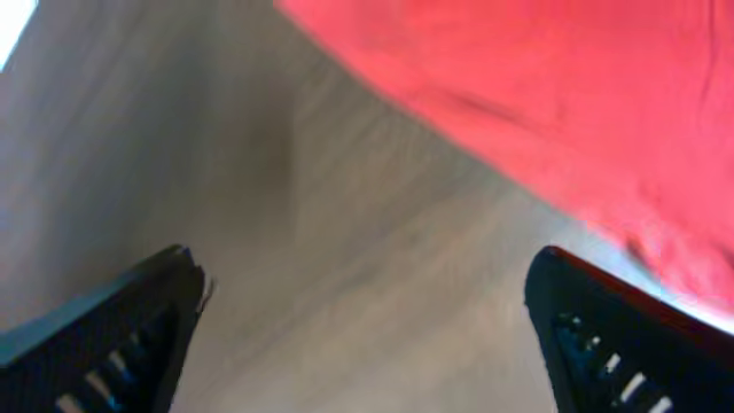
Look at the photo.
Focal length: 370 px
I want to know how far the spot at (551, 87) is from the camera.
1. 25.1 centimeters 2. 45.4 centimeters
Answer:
1.
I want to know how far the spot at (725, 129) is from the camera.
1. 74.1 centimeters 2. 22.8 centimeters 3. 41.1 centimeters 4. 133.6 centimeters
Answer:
2.
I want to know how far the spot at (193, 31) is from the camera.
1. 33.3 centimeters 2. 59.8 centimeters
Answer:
1.
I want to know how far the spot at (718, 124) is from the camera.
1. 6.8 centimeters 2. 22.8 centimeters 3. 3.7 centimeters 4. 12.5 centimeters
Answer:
2.
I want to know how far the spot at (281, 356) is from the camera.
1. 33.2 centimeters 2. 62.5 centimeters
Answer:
1.
